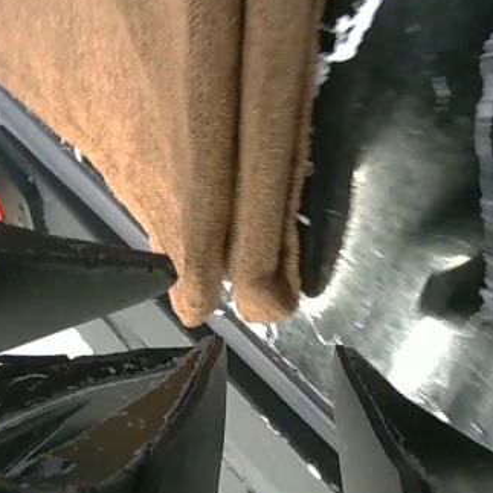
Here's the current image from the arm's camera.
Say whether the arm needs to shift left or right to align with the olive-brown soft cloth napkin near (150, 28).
Left, that's it.

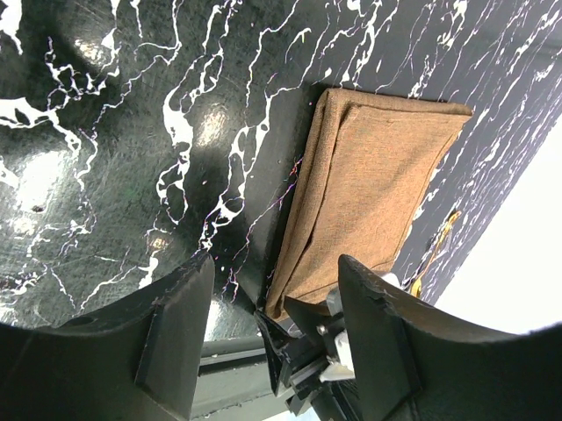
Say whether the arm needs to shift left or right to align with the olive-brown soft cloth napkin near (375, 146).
Right, that's it.

